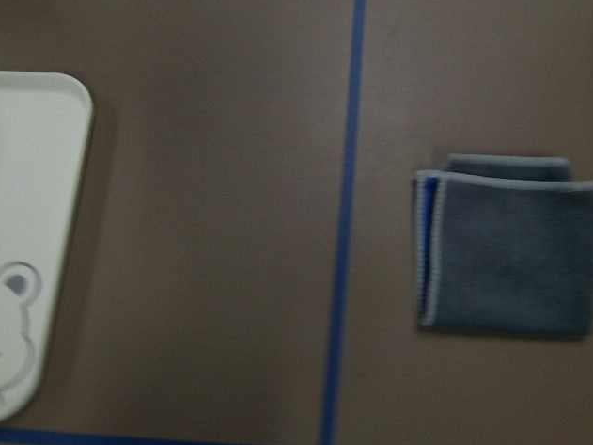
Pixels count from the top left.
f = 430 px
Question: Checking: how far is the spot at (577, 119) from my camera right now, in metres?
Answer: 0.357 metres

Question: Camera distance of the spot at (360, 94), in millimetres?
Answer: 363 millimetres

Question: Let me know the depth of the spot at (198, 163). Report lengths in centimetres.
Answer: 34.8 centimetres

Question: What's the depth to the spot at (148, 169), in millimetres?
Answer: 347 millimetres

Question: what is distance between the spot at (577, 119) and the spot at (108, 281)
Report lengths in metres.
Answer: 0.396 metres

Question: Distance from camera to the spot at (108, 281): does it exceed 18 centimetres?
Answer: yes

